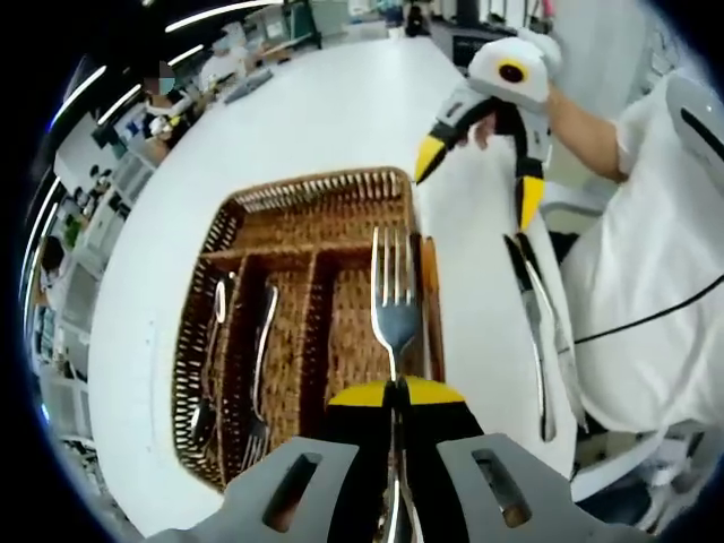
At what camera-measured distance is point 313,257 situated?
0.669 ft

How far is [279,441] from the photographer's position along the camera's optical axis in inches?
6.85

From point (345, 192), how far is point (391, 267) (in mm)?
160

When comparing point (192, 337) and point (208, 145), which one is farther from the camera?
point (208, 145)

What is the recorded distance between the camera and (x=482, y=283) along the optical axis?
0.23 metres

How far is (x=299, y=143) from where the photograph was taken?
0.37 metres

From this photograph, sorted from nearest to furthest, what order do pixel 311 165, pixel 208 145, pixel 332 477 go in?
1. pixel 332 477
2. pixel 311 165
3. pixel 208 145

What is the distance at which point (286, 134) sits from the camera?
0.39 m

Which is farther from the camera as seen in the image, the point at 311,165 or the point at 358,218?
the point at 311,165

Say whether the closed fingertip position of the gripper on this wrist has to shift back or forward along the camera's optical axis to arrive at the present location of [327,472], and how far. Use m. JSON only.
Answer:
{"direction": "back", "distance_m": 0.078}

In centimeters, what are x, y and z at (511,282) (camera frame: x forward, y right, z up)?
(22.1, 13.0, -0.4)

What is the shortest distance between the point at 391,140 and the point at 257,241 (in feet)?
0.82

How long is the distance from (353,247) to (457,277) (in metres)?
0.11

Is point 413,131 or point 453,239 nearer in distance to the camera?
point 453,239

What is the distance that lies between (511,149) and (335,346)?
0.38 m

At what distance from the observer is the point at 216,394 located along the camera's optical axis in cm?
19.6

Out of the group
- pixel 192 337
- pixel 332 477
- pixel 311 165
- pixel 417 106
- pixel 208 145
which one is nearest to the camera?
pixel 332 477

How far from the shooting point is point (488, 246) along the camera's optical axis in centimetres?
24.1

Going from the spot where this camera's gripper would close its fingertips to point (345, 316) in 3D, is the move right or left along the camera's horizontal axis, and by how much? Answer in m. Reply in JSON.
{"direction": "left", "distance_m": 0.034}

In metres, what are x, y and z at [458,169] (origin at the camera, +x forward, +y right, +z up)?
(0.292, 0.101, 0.150)

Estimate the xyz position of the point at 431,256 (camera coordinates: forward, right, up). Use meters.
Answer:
(0.237, 0.047, 0.023)

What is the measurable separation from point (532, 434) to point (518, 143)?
27.6 centimetres

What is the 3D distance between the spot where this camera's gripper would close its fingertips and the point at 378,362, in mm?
79

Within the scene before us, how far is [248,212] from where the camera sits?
0.29 metres

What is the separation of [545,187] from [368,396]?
19.65 inches

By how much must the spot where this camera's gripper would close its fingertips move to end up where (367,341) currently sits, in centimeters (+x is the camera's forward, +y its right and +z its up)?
(8.5, -1.3, -0.5)

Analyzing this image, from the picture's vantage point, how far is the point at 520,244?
9.25 inches
